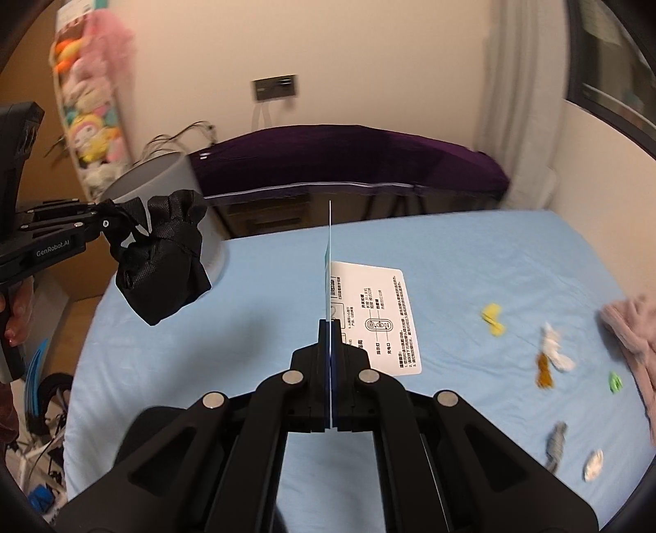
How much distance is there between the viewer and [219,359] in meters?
0.410

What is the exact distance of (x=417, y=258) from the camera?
576 mm

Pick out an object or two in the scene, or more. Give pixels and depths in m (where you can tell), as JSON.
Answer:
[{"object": "bag", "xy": [163, 267], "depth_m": 0.171}, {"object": "thin card", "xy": [377, 320]}, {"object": "bin", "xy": [163, 180], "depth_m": 0.358}]

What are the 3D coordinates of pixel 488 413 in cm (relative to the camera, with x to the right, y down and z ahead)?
(26.6, 24.7, 30.2)

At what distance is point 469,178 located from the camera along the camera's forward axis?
2.655 ft

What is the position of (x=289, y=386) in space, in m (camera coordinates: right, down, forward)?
(-0.013, 0.040, 0.075)

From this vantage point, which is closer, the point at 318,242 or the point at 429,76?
the point at 318,242

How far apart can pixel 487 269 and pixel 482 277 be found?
0.128ft

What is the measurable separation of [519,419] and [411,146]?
0.821m

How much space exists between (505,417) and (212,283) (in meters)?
0.658

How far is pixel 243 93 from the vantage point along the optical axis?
78.2 centimetres

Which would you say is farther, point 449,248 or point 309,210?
point 309,210

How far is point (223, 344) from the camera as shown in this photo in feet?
1.425

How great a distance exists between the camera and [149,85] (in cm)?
64.2

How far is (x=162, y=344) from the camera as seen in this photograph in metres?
0.428

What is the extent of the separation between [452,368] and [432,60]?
1.137 meters

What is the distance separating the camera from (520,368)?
1.135 ft

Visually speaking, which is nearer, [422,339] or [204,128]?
[422,339]
